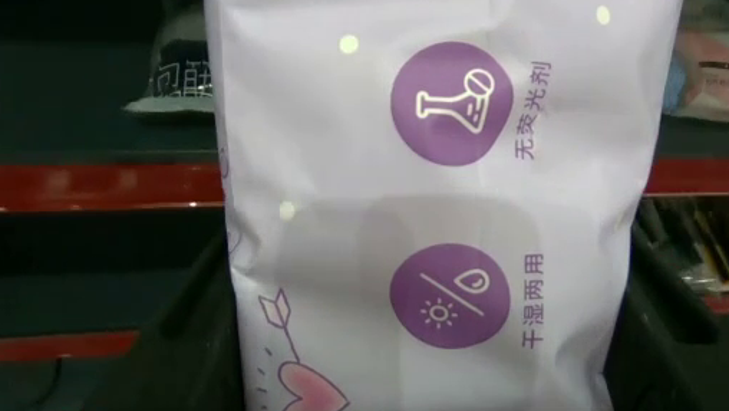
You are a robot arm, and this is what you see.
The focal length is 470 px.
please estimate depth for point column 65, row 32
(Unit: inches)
17.9 inches
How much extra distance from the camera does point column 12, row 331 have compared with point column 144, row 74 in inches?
11.0 inches
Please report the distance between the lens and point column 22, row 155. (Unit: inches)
15.0 inches
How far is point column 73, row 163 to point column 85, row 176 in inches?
0.5 inches
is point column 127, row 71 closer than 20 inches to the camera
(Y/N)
Y
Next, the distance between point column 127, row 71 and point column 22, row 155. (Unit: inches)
4.5 inches
